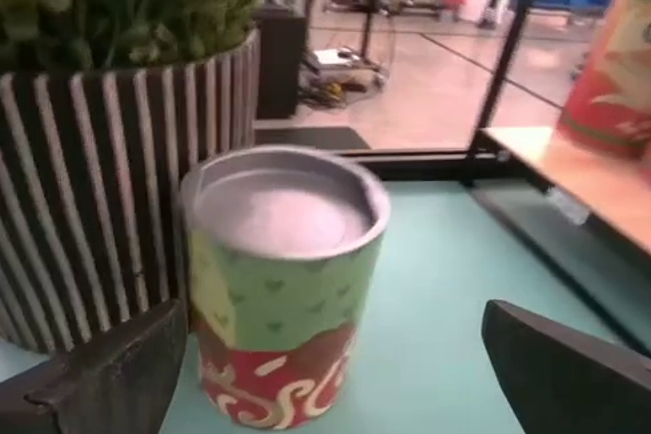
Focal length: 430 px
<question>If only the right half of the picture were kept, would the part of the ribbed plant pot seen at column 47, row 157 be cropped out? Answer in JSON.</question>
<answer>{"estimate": "yes"}</answer>
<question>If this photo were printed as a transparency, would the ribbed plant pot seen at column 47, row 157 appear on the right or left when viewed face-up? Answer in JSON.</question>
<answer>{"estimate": "left"}</answer>
